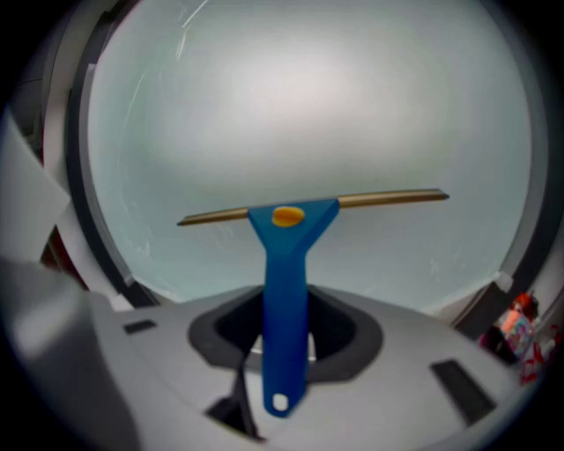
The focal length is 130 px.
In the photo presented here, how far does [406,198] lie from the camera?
0.386 feet

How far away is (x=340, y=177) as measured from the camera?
12.8 cm

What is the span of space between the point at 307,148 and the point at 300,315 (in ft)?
0.47

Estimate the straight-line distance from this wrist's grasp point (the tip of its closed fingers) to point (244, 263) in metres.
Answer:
0.11

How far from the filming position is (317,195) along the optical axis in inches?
5.52

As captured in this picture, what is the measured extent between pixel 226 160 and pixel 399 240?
241mm

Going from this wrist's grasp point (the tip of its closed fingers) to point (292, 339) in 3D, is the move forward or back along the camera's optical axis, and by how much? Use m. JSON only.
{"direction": "back", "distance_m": 0.040}

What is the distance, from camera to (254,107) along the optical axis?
112mm

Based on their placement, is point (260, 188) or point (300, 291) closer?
point (300, 291)

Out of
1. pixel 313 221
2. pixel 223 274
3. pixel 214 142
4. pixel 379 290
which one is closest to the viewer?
pixel 313 221

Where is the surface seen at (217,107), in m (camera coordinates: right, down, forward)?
(-0.079, -0.134, 0.115)

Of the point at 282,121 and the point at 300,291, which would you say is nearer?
the point at 300,291

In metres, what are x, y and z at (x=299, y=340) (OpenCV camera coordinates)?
(0.009, 0.075, 0.067)

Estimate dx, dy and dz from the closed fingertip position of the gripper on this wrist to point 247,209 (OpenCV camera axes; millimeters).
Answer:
(-36, -68, 42)

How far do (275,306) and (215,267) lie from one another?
0.19 m

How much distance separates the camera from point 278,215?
0.12 metres

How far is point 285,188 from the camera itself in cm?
14.4

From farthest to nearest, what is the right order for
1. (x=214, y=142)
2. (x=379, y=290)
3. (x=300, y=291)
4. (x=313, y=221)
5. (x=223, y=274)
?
(x=223, y=274) > (x=379, y=290) > (x=214, y=142) > (x=313, y=221) > (x=300, y=291)

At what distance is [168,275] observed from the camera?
290 millimetres

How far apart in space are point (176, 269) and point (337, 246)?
1.177 feet

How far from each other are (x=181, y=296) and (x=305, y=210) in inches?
19.06

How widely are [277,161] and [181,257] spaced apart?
27.4cm

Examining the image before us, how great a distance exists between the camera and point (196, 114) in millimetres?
121

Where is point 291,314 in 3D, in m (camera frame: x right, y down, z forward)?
(0.004, 0.058, 0.074)

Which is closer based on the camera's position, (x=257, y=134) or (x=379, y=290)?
(x=257, y=134)

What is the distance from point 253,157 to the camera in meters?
0.14

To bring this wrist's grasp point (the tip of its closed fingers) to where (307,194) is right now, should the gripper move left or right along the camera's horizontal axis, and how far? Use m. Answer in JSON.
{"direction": "right", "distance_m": 0.031}
